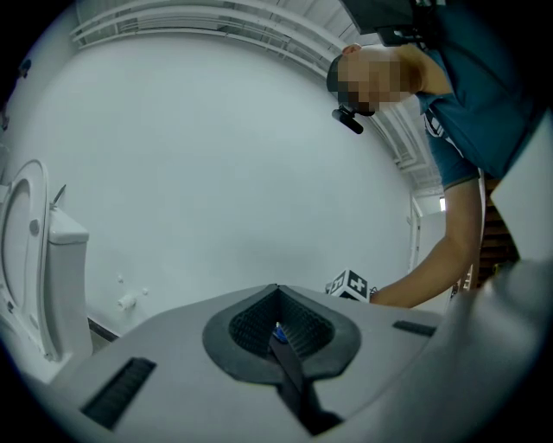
range to the point at [315, 157] (cm) = 79.9
the point at [283, 280] depth (cm) = 66.7
viewer distance to the point at [384, 159] (cm) = 126.7
the point at [384, 232] vs the point at [249, 182] nearer camera = point at [249, 182]
farther of the point at [202, 136] and the point at [267, 132] = point at [267, 132]
distance the point at [283, 280] to the point at [249, 182] (cm) = 54.0
